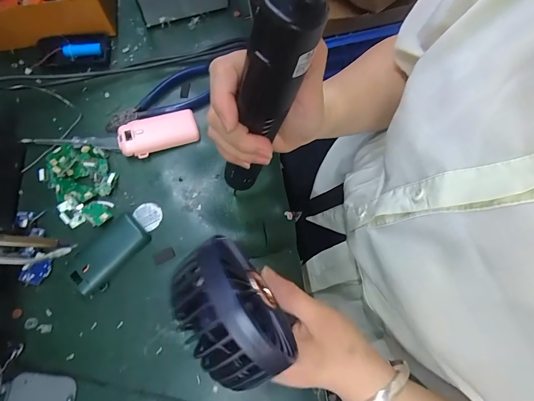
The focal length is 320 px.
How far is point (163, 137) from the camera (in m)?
0.39
